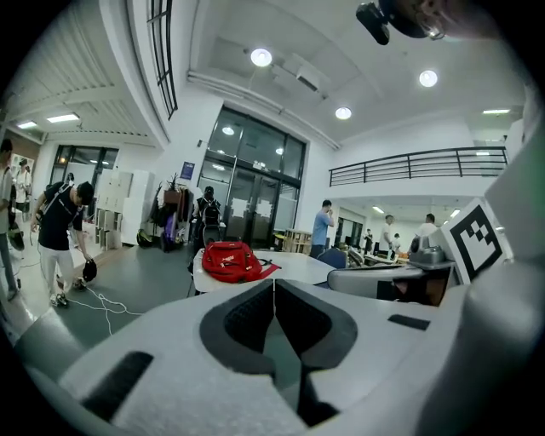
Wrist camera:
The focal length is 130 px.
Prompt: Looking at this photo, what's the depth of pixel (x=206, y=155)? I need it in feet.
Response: 10.5 ft

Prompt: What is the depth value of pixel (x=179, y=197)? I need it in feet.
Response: 7.9 ft

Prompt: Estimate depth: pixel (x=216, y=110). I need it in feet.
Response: 9.7 ft

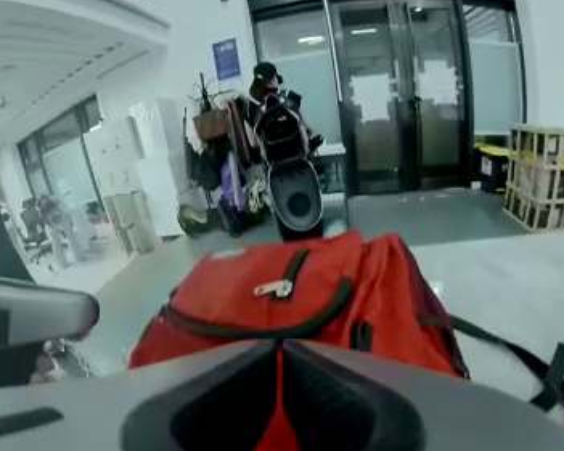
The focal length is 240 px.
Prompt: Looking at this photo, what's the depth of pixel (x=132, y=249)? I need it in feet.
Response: 9.6 ft

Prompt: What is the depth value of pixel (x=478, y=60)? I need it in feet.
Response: 7.1 ft

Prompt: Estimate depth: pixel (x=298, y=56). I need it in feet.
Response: 8.4 ft

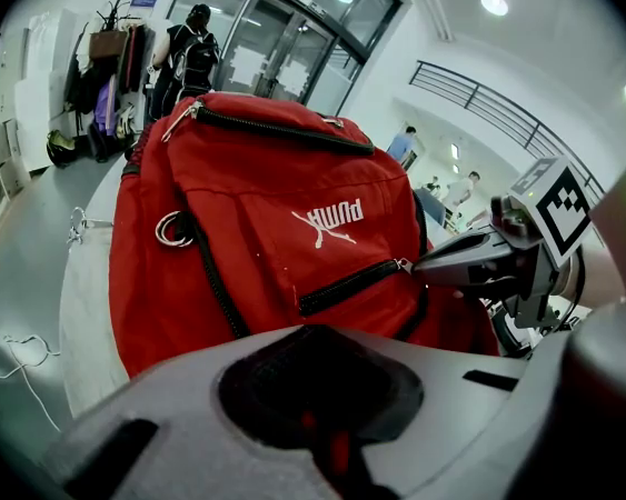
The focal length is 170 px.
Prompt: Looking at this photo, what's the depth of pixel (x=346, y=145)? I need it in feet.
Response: 0.5 ft

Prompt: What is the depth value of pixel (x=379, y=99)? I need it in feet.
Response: 9.4 ft

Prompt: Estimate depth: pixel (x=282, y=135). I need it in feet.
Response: 0.4 ft

